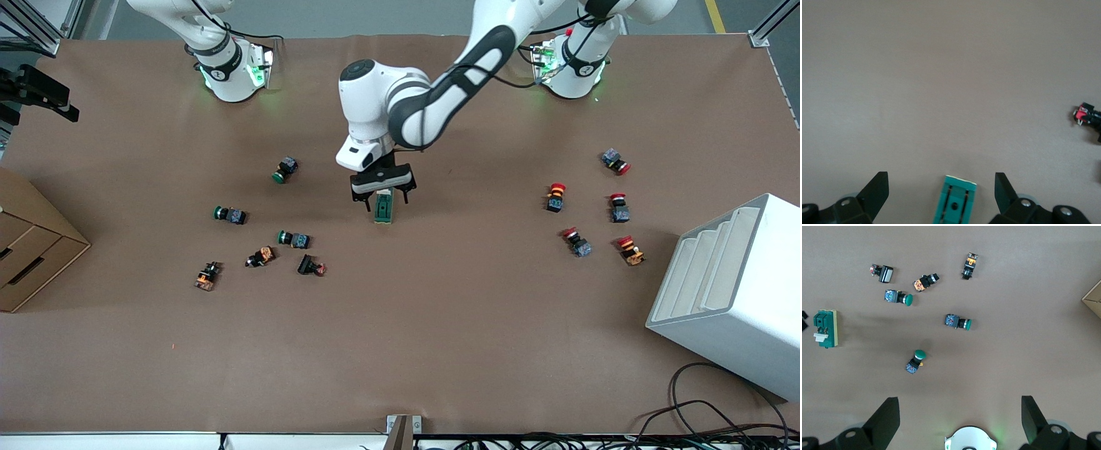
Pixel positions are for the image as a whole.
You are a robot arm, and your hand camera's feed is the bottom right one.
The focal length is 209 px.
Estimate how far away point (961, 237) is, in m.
0.617
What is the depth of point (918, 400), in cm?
73.9
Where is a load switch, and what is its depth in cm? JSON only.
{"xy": [826, 329], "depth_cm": 65.5}
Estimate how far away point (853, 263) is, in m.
0.643
